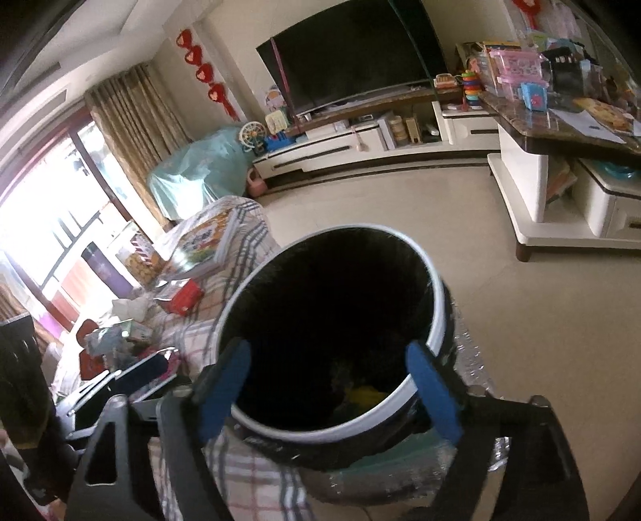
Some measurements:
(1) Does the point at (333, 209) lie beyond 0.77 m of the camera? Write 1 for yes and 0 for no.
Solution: 1
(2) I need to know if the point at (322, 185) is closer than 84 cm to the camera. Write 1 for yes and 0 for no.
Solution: 0
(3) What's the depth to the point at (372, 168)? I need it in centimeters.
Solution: Somewhere near 153.8 cm.
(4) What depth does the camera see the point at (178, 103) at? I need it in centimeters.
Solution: It's about 197.7 cm away.
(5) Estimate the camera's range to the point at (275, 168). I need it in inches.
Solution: It's 73.9 in away.
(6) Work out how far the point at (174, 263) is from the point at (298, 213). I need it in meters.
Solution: The distance is about 1.216 m.
